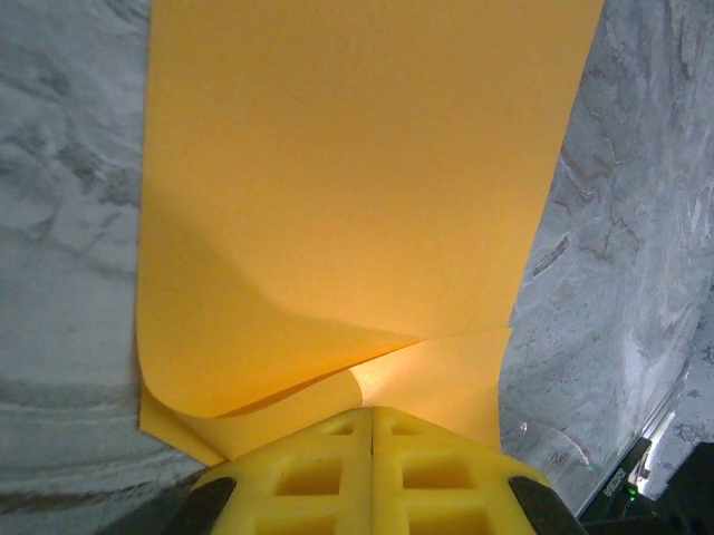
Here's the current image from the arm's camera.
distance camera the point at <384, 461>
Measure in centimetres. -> Approximately 7 cm.
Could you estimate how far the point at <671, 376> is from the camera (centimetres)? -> Looks like 46 cm.
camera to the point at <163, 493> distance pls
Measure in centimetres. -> Maybe 6 cm.
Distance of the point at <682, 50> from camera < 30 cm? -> Yes
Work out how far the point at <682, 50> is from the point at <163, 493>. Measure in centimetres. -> Looks like 23 cm.
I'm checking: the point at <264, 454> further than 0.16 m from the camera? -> No
